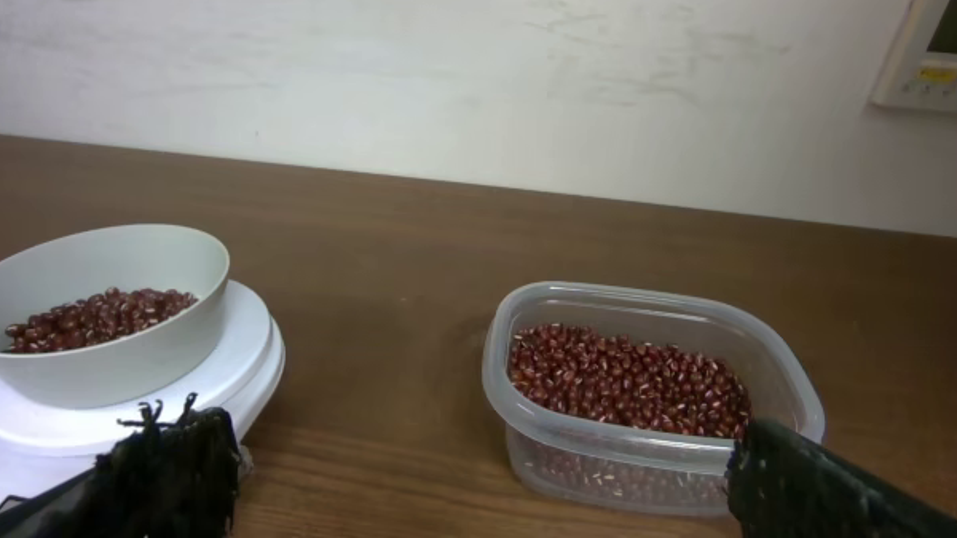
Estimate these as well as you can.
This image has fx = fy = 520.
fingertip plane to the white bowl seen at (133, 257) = 21.2 centimetres
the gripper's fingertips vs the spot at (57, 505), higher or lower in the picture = Higher
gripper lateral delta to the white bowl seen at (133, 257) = Left: 22.2 centimetres
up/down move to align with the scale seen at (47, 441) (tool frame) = Down: 11.1 centimetres
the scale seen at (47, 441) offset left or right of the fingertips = Left: 20.9 centimetres
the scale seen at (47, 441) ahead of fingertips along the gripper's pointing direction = 10.8 centimetres
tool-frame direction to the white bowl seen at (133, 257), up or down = Down
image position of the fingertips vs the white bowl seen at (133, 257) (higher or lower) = Lower
